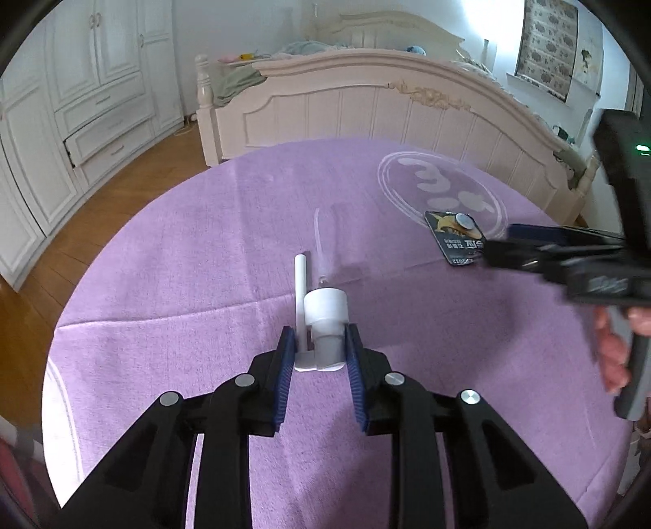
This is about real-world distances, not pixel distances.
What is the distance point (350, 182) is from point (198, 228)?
14.0 cm

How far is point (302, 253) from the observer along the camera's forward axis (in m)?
0.168

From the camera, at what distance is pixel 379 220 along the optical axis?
7.63 inches

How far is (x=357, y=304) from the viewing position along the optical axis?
0.146m

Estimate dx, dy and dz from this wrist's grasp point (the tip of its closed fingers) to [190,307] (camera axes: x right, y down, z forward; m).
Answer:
(-0.078, -0.013, 0.005)

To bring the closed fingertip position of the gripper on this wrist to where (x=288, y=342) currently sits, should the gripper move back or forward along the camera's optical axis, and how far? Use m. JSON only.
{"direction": "back", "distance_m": 0.027}

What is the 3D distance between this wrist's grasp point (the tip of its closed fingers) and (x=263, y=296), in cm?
4.1

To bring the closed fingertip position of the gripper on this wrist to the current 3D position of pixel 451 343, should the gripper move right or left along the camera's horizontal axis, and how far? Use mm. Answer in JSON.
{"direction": "right", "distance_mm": 78}

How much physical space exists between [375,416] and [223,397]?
0.045m

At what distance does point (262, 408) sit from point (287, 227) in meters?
0.138

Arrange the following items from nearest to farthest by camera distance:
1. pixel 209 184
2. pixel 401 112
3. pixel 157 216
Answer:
pixel 157 216 → pixel 209 184 → pixel 401 112

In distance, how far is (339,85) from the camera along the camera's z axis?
0.743 m

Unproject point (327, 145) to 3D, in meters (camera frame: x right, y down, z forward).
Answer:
(0.008, -0.146, 0.267)

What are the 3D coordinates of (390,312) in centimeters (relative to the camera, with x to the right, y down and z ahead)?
(4.2, 2.5, 14.3)

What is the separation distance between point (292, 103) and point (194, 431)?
105.6 centimetres

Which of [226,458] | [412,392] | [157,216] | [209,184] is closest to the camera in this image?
[226,458]

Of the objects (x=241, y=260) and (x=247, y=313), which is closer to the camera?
(x=247, y=313)

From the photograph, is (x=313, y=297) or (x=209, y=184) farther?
(x=209, y=184)

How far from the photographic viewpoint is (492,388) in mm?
108

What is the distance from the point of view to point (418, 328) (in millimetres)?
136

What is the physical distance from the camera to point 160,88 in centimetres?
143.9

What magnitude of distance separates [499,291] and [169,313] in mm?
227

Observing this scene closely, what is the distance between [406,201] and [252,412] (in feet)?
0.677

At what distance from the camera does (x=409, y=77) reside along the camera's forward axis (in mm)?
655

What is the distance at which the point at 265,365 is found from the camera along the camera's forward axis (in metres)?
0.087

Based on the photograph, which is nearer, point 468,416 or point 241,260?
point 468,416

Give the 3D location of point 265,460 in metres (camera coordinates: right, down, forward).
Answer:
(-0.024, 0.084, 0.087)
